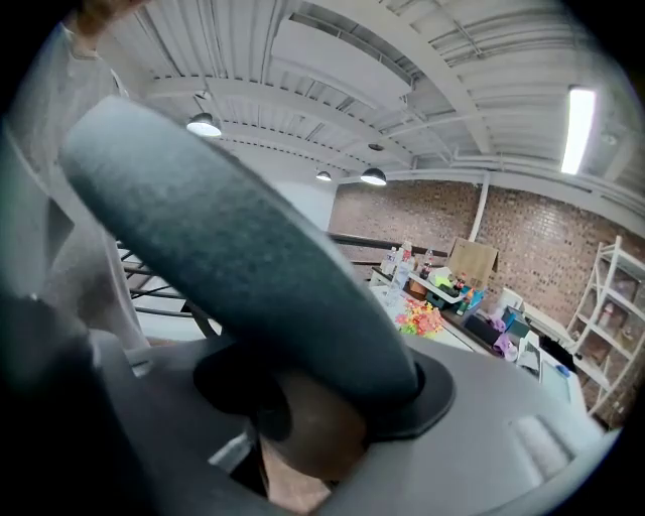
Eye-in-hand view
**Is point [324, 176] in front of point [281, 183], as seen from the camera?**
yes

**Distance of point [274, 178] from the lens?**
5.2 m

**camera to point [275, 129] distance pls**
3.2 m

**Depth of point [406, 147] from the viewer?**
2.8 m

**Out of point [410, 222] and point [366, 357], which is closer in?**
point [366, 357]

